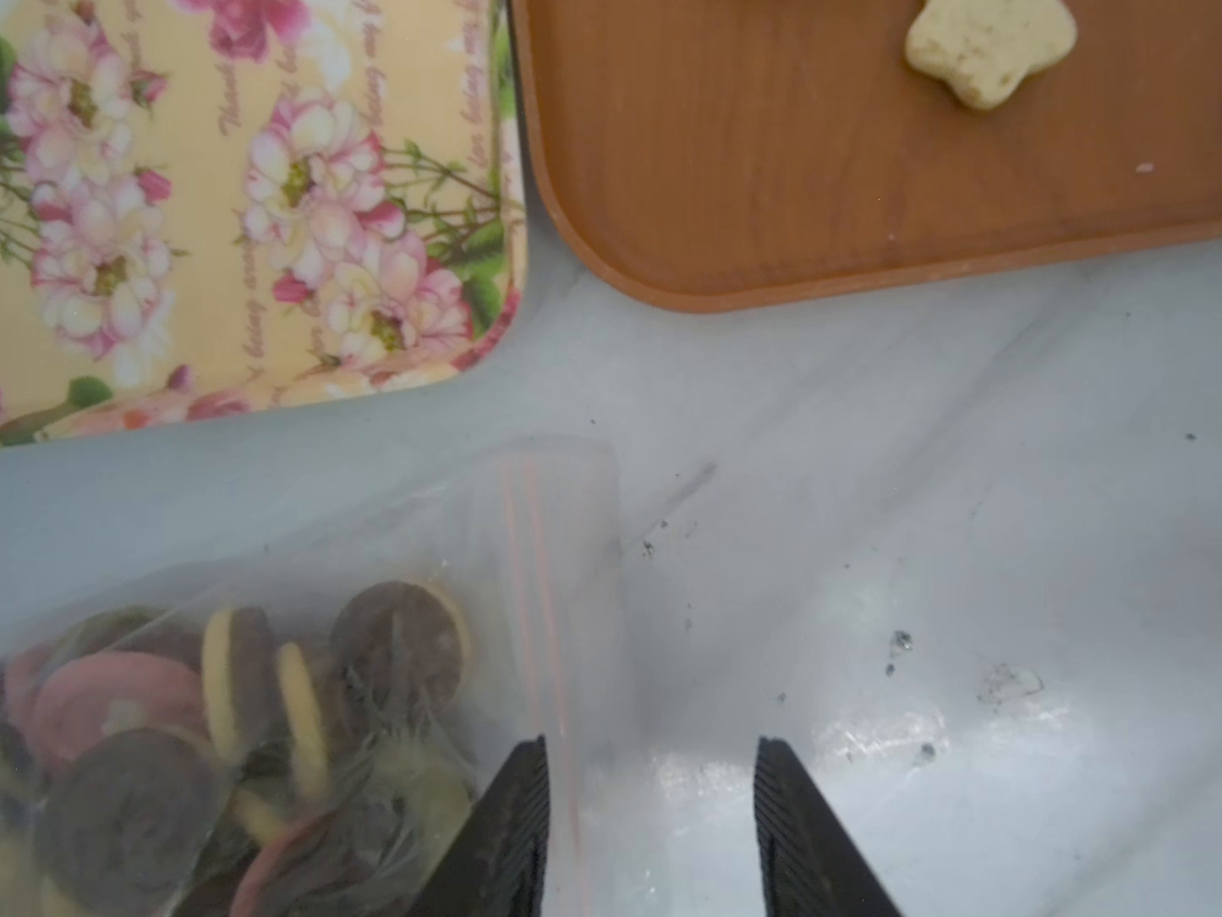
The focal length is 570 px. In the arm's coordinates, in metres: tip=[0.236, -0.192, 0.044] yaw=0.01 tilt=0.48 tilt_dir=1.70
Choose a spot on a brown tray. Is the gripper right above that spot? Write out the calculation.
Brown tray: pixel (756, 165)
Where the gripper would land: (665, 694)
Offset right in the picture ≈ 0.021 m
Offset up in the picture ≈ 0.109 m
Picture right, in the arm's axes = (cos(yaw), sin(yaw)) = (cos(0.01), sin(0.01)) = (1.000, 0.010)
Picture up, in the arm's axes = (-sin(yaw), cos(yaw)) = (-0.010, 1.000)
Move = offset right × picture right + offset up × picture up = 0.021 × (1.000, 0.010) + 0.109 × (-0.010, 1.000) = (0.020, 0.109) m
Target = tip + move = (0.236, -0.192) + (0.020, 0.109) = (0.256, -0.083) m
Length of the move = √(0.020² + 0.109²) = 0.111 m
Lined up (within 0.02 m)? 0.111 ≥ 0.02, so no
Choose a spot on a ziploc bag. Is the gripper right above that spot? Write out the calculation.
Ziploc bag: pixel (198, 782)
Where the gripper would land: (665, 694)
Offset right in the picture ≈ -0.088 m
Offset up in the picture ≈ -0.008 m
Picture right, in the arm's axes = (cos(yaw), sin(yaw)) = (cos(0.01), sin(0.01)) = (1.000, 0.010)
Picture up, in the arm's axes = (-sin(yaw), cos(yaw)) = (-0.010, 1.000)
Move = offset right × picture right + offset up × picture up = -0.088 × (1.000, 0.010) + (-0.008) × (-0.010, 1.000) = (-0.088, -0.009) m
Target = tip + move = (0.236, -0.192) + (-0.088, -0.009) = (0.148, -0.201) m
Length of the move = √((-0.088)² + (-0.009)²) = 0.088 m
Lined up (within 0.02 m)? 0.088 ≥ 0.02, so no
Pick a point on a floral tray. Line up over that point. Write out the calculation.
Floral tray: pixel (186, 168)
Where the gripper would land: (665, 694)
Offset right in the picture ≈ -0.111 m
Offset up in the picture ≈ 0.114 m
Picture right, in the arm's axes = (cos(yaw), sin(yaw)) = (cos(0.01), sin(0.01)) = (1.000, 0.010)
Picture up, in the arm's axes = (-sin(yaw), cos(yaw)) = (-0.010, 1.000)
Move = offset right × picture right + offset up × picture up = -0.111 × (1.000, 0.010) + 0.114 × (-0.010, 1.000) = (-0.112, 0.113) m
Target = tip + move = (0.236, -0.192) + (-0.112, 0.113) = (0.124, -0.079) m
Length of the move = √((-0.112)² + 0.113²) = 0.159 m
Lined up before the move (within 0.02 m)? 0.159 ≥ 0.02, so no
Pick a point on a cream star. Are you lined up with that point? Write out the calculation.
Cream star: pixel (993, 31)
Where the gripper would land: (665, 694)
Offset right in the picture ≈ 0.067 m
Offset up in the picture ≈ 0.128 m
Picture right, in the arm's axes = (cos(yaw), sin(yaw)) = (cos(0.01), sin(0.01)) = (1.000, 0.010)
Picture up, in the arm's axes = (-sin(yaw), cos(yaw)) = (-0.010, 1.000)
Move = offset right × picture right + offset up × picture up = 0.067 × (1.000, 0.010) + 0.128 × (-0.010, 1.000) = (0.066, 0.129) m
Target = tip + move = (0.236, -0.192) + (0.066, 0.129) = (0.302, -0.063) m
Length of the move = √(0.066² + 0.129²) = 0.145 m
Lined up (within 0.02 m)? 0.145 ≥ 0.02, so no
